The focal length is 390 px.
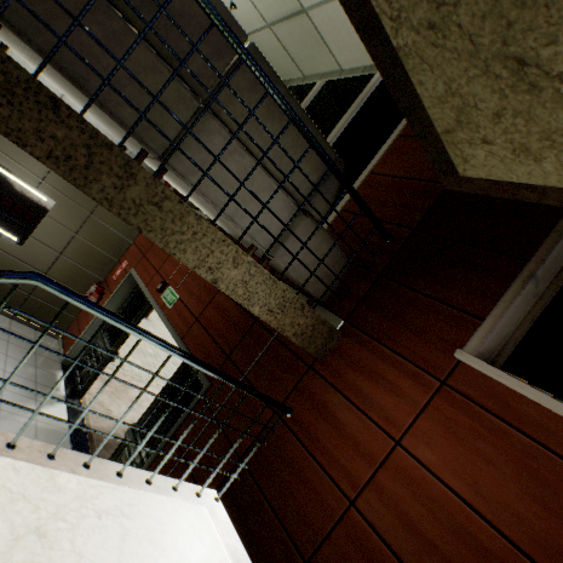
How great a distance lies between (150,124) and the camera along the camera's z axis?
2252 mm

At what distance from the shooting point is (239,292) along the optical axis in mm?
2639

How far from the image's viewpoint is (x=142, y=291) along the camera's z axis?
7.11 m

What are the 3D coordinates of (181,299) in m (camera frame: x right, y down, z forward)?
(-1.46, 0.27, 5.48)

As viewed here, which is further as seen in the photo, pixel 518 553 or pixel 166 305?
pixel 166 305

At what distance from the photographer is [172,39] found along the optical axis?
2262 millimetres

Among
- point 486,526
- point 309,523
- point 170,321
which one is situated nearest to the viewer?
point 486,526

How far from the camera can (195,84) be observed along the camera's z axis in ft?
7.90

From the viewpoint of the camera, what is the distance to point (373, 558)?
232 centimetres

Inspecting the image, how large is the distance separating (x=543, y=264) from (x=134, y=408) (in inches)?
286

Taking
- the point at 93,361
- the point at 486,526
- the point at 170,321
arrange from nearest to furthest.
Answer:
1. the point at 486,526
2. the point at 170,321
3. the point at 93,361

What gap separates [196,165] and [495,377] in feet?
7.37

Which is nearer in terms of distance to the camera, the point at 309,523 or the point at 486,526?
the point at 486,526

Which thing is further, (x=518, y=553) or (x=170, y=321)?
(x=170, y=321)

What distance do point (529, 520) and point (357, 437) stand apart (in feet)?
3.44

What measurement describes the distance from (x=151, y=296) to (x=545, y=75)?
17.9ft

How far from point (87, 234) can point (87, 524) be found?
6.63 meters

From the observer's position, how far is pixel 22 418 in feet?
16.7

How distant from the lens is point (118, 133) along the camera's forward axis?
2601 mm

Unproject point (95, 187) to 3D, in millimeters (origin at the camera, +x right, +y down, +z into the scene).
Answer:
(-973, -488, 1964)

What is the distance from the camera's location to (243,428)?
3.48 m

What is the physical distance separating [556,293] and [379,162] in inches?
87.9

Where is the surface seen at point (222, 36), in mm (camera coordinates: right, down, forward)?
(-373, -1501, 2403)
